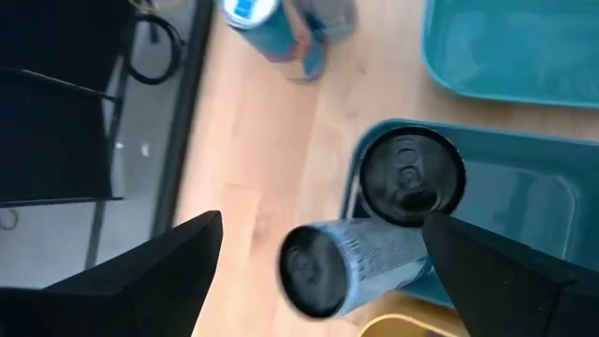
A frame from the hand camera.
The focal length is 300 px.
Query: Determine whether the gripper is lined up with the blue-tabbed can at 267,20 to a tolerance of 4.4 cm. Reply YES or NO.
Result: NO
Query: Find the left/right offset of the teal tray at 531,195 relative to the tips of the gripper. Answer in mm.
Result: right: 194 mm
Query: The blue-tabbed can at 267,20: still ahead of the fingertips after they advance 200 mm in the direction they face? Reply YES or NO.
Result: NO
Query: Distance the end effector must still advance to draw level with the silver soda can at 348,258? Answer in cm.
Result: about 4.0 cm
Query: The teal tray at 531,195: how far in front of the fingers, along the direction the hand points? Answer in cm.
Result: about 14.9 cm
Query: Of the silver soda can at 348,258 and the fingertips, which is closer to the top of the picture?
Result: the fingertips
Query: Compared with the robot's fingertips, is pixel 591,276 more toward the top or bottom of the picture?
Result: bottom
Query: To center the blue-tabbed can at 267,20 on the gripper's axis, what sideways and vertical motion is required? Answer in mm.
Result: left: 36 mm and up: 84 mm
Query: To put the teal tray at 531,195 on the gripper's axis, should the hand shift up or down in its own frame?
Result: down
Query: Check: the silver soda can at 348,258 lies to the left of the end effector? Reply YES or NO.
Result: NO
